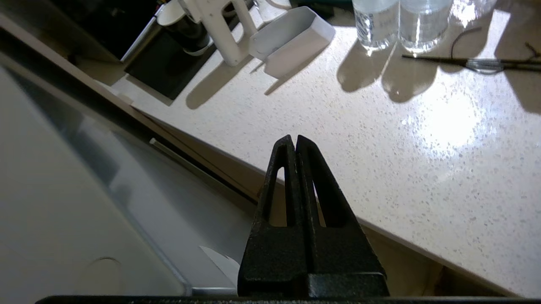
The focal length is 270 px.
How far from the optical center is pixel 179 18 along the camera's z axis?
57.6 centimetres

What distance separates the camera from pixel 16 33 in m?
0.47

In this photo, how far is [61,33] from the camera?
2.429ft

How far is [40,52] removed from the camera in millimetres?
488

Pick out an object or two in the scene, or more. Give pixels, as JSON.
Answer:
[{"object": "white container", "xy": [292, 35]}, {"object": "speckled countertop stand clear bottles", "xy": [376, 19]}]

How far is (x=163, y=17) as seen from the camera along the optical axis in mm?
600
